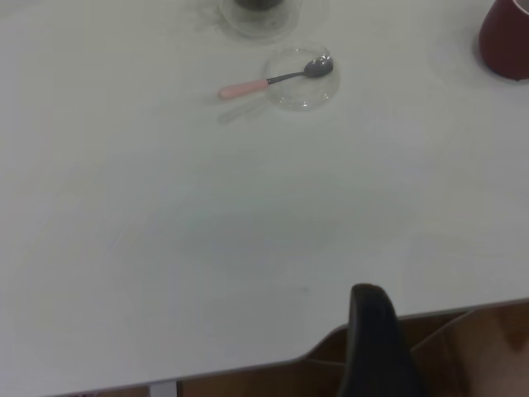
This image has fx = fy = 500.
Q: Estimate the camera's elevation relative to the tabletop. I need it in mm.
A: 463 mm
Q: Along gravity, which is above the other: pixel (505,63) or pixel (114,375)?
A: Pixel (505,63)
